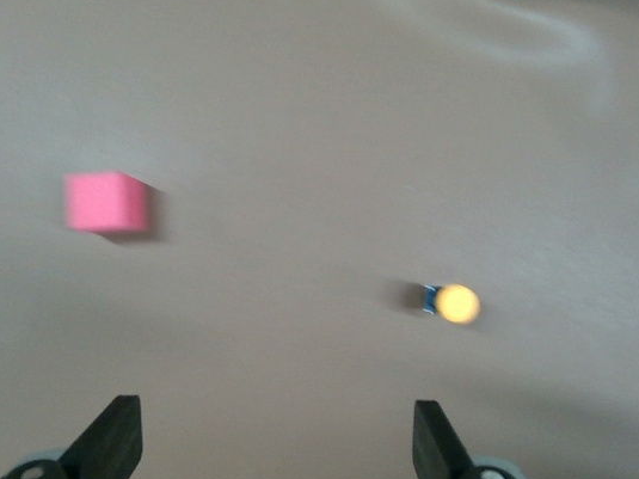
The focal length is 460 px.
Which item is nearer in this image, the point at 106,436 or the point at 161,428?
the point at 106,436

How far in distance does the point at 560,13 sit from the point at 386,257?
1.157ft

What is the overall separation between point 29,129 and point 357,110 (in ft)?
1.31

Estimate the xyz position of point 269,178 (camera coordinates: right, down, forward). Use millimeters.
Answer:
(-60, -72, 550)

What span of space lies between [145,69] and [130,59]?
0.02 meters

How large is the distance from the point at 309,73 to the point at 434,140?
16.7cm

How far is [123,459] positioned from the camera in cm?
13.4

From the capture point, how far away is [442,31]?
0.55 m

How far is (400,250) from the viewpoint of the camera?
54.7 cm

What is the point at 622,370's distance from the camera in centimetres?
54.2

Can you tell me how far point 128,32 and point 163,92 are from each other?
8.6 centimetres

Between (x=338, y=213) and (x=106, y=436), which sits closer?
(x=106, y=436)

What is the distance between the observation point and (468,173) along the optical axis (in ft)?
1.80

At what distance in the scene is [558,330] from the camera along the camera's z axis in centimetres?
54.4

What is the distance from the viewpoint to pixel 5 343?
542 mm

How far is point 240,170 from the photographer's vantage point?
0.55m

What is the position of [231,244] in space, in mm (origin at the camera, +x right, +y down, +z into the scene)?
(-105, 6, 547)

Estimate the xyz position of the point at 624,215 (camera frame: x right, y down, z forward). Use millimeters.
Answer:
(356, -28, 548)

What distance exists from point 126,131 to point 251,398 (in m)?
0.35

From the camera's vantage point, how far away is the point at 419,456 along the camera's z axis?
0.14 metres
